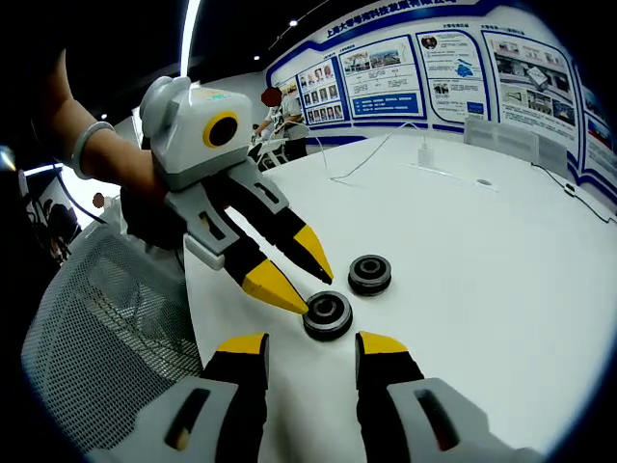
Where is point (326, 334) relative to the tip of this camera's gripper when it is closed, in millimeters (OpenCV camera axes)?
(7, 13, 22)

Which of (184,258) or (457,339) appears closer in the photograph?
(457,339)

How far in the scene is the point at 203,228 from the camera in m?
0.125

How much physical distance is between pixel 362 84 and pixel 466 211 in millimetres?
2608

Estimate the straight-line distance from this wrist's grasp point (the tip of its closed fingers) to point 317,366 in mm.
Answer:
40

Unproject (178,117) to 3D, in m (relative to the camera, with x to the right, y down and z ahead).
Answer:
(-0.078, -0.071, 0.084)

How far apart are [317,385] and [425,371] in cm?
8.2

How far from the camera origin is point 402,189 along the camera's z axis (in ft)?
1.221

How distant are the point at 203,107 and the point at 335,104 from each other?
10.303 feet

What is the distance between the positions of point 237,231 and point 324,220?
208mm

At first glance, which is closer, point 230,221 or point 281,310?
point 230,221

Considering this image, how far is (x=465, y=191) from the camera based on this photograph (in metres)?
0.323

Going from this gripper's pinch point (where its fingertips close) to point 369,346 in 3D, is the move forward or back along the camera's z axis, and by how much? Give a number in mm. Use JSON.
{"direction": "back", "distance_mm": 37}

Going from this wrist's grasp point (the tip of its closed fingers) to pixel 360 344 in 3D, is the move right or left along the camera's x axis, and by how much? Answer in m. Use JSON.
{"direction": "right", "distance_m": 0.021}

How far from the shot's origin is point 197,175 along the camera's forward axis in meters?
0.125

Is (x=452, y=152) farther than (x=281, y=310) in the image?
Yes

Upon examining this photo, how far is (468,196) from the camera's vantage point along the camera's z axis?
30.5 cm

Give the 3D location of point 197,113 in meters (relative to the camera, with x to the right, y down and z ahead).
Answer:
(-0.066, -0.072, 0.087)

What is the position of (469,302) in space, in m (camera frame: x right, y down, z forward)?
(0.150, 0.061, 0.144)

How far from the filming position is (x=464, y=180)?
14.31 inches

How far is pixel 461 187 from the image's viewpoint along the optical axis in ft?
1.115

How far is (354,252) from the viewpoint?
0.247m

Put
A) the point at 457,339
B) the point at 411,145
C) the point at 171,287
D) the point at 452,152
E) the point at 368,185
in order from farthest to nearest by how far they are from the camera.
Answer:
the point at 411,145 > the point at 452,152 > the point at 368,185 > the point at 171,287 > the point at 457,339

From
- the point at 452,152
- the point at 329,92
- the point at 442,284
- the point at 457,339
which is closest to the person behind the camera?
the point at 457,339

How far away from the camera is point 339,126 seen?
2.754m

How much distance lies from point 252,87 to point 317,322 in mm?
4774

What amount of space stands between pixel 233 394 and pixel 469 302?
19.9 cm
